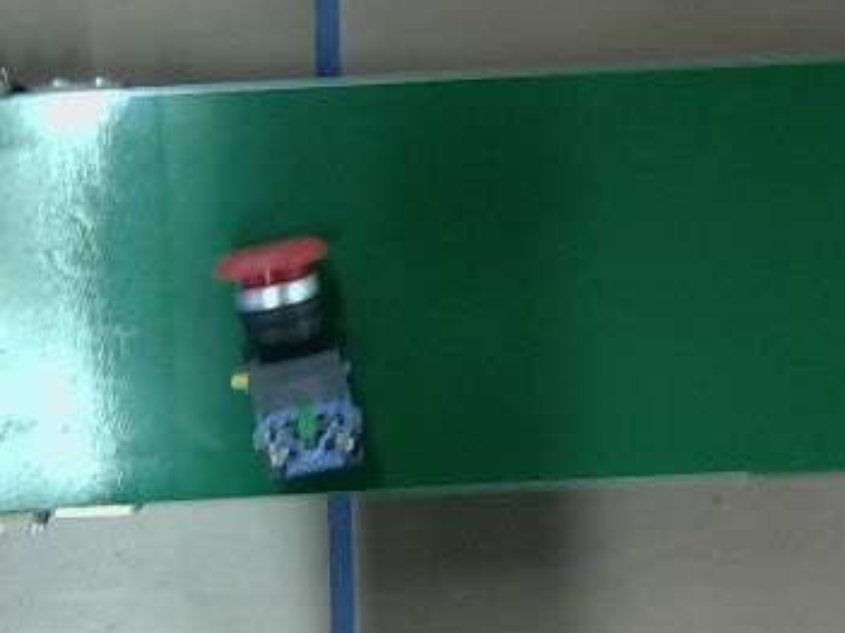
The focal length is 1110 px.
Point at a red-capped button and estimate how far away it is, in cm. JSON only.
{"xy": [270, 263], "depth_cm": 38.7}
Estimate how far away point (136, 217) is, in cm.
39.2
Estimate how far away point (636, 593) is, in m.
0.485
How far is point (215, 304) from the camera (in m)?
0.396
